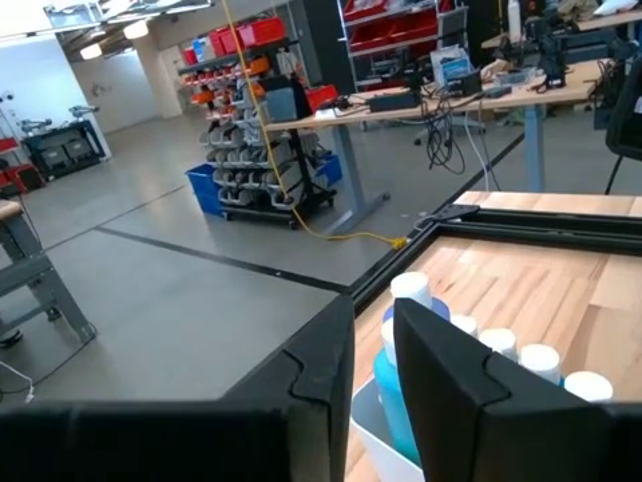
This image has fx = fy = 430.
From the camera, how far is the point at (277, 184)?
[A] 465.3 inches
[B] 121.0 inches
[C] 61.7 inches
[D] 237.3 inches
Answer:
[B] 121.0 inches
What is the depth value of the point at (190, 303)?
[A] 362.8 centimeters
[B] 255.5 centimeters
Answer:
[B] 255.5 centimeters
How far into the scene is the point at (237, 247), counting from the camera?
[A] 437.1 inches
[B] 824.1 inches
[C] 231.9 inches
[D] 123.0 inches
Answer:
[D] 123.0 inches
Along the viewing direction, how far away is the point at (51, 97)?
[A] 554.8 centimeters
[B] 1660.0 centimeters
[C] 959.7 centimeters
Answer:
[A] 554.8 centimeters
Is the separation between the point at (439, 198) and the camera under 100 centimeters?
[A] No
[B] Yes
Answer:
[A] No
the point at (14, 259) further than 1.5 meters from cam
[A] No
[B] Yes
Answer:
[B] Yes
